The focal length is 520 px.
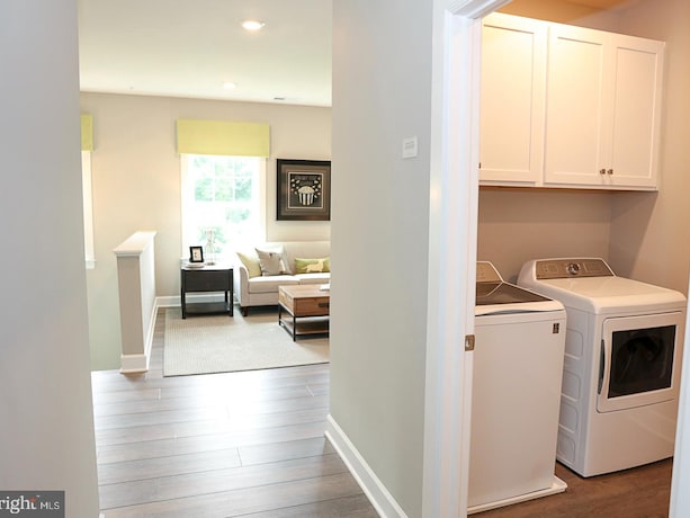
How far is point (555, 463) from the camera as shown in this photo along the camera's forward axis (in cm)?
274

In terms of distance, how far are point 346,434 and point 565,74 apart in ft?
7.07

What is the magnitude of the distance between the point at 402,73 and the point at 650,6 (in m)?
1.87

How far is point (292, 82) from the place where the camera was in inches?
225

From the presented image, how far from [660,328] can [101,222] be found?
6.04m

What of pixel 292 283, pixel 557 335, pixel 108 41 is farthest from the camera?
pixel 292 283

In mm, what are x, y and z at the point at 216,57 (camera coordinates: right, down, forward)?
(-1160, -1817, 4737)

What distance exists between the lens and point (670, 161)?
2.92 meters

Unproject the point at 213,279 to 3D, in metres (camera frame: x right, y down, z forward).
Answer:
(-1.56, 0.25, 6.22)

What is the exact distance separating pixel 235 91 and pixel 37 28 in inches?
202

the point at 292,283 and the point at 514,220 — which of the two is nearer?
the point at 514,220

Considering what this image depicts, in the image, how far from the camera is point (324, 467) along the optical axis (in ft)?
8.85

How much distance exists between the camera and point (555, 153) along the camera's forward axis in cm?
265

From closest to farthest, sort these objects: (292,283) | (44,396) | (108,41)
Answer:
(44,396) < (108,41) < (292,283)

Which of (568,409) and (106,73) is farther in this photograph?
(106,73)

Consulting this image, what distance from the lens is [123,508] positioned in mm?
2315

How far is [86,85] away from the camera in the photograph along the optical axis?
5.89 metres

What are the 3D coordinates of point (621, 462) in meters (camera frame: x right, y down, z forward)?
(1.41, 1.03, 2.67)

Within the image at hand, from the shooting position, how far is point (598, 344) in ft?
8.19

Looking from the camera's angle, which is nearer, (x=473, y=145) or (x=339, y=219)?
(x=473, y=145)

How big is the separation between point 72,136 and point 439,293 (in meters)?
1.33

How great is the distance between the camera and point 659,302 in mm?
2590

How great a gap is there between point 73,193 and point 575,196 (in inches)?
108
